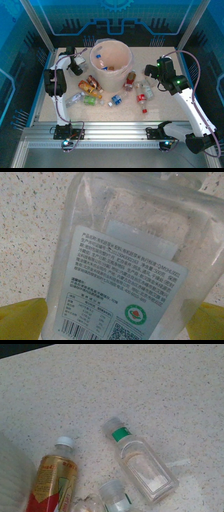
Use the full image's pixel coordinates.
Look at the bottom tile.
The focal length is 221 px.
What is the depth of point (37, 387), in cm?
51.4
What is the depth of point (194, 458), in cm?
38.5
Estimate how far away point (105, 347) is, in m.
0.532
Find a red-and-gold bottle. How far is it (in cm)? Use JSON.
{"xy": [49, 496], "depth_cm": 32.9}
